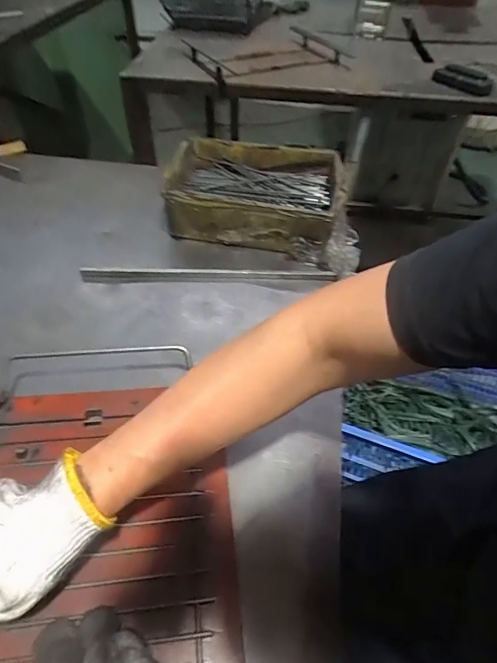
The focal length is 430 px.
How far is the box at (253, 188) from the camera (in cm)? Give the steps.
Opposite edges: (161, 187), (344, 205)
Physical size ≈ 27.6 cm
Apparent size = √((344 - 161)² + (205 - 187)²) = 184 px
Distance from the camera = focal length · physical size / apparent size = 430 · 27.6 / 184 = 64.5 cm
